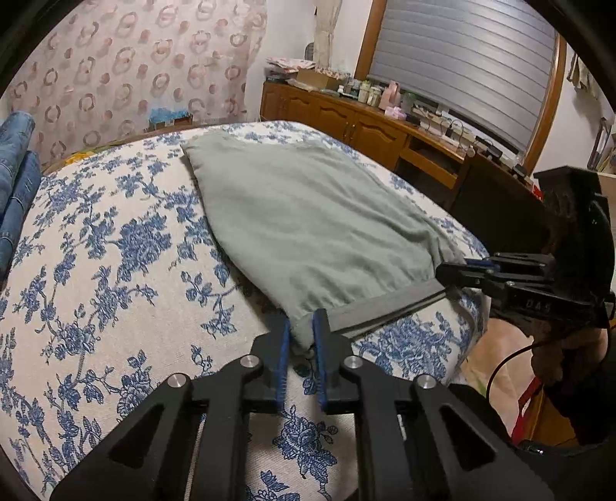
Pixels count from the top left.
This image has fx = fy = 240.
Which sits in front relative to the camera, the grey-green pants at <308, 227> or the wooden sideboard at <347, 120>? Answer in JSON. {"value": "grey-green pants"}
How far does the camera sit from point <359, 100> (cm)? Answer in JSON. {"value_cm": 143.2}
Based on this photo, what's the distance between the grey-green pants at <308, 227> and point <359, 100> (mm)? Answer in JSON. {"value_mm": 1758}
